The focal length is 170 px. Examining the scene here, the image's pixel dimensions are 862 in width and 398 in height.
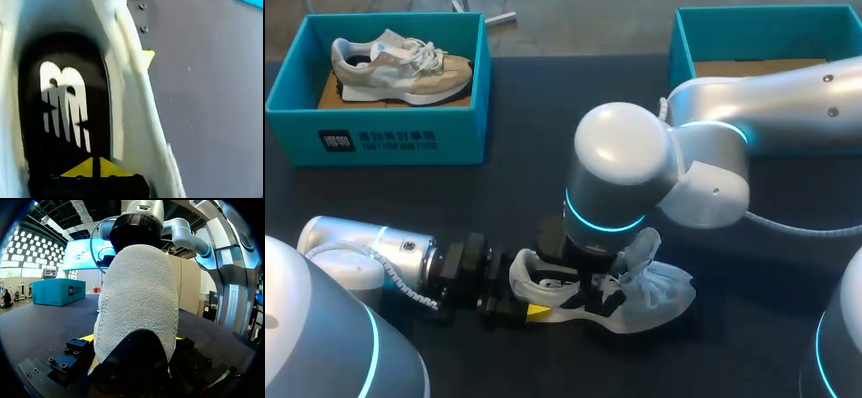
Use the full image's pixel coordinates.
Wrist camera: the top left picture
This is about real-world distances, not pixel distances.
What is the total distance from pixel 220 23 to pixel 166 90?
6.09 inches

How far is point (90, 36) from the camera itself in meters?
0.096

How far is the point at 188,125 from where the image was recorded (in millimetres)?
174

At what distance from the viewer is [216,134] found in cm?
18.8

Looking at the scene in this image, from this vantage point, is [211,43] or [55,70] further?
[211,43]

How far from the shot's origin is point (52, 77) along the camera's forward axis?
9.5cm

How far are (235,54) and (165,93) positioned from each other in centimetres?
15.0

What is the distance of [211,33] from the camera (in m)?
0.204

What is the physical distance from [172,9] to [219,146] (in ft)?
0.582

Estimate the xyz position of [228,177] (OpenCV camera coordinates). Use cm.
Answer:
(14.3, 10.8, 19.4)

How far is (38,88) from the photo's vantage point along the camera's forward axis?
3.63 inches

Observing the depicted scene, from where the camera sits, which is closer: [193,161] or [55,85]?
[55,85]

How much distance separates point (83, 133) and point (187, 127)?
11.5cm

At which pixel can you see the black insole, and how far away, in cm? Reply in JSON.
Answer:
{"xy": [66, 100], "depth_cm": 9.8}

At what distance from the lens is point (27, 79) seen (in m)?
0.090

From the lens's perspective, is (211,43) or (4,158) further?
(211,43)

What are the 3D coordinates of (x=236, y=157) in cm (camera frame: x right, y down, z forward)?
(15.6, 8.1, 20.1)

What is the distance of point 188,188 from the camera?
0.170m
